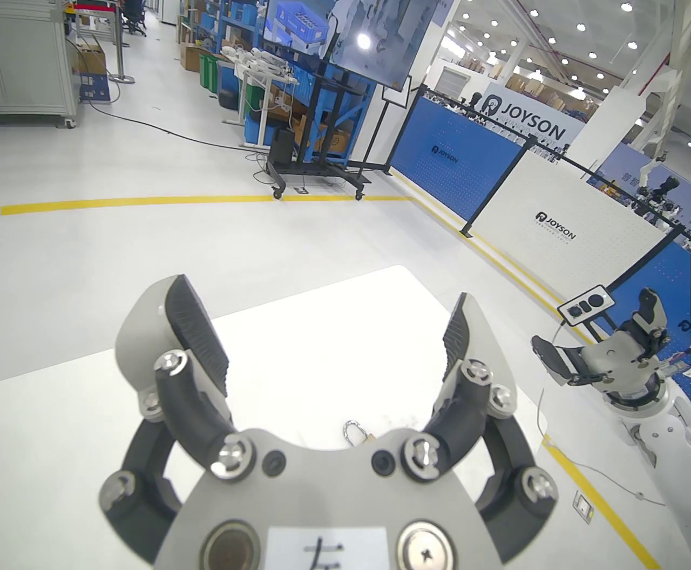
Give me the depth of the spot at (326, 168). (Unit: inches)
104.6 inches.
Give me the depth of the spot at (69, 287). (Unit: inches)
43.7 inches.
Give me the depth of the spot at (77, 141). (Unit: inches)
72.6 inches.
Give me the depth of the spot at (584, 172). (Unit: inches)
87.9 inches.
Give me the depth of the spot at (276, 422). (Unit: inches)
16.3 inches.
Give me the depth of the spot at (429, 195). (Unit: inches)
131.2 inches.
